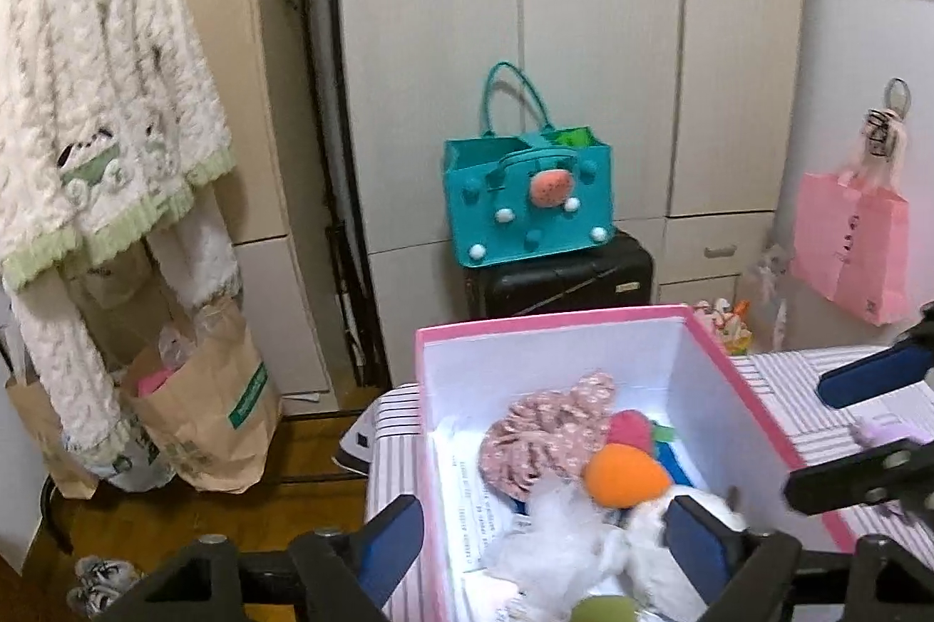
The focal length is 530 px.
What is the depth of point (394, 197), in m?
1.001
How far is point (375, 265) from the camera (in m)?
1.076
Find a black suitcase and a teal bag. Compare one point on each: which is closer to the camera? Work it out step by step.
Black suitcase: pixel (614, 273), depth ≈ 100.2 cm
Teal bag: pixel (523, 196), depth ≈ 88.6 cm
Compare the depths: 88.6 < 100.2
Answer: teal bag
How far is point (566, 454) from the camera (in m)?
0.346
